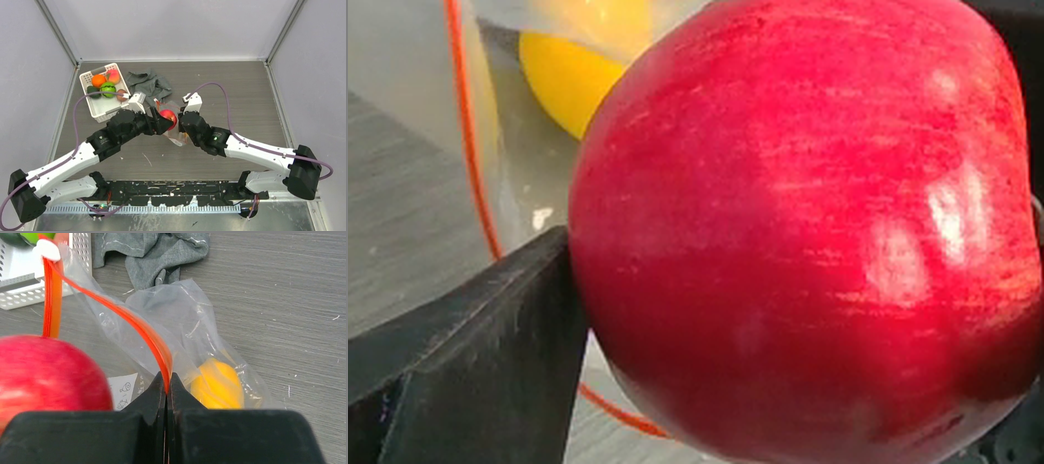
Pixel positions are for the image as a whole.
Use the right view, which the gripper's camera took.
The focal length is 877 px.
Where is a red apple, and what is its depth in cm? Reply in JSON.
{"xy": [808, 217], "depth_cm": 11.0}
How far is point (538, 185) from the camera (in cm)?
35.0
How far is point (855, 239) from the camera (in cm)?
11.0
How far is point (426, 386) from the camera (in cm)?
8.5
